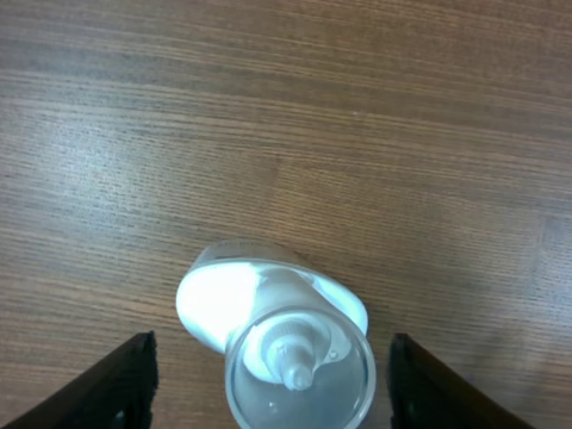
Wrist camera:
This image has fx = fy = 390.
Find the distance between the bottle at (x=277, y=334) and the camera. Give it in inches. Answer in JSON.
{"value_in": 3.1}

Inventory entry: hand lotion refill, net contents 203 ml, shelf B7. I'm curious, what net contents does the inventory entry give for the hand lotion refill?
The entry gives the net contents as 203 ml.

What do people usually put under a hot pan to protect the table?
A trivet or heatproof mat

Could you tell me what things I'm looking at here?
A white bottle with a clear cap, a wood-grain surface and two dark gripper fingers.

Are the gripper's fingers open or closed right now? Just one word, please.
Open

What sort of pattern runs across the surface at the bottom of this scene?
Streaky brown wood grain

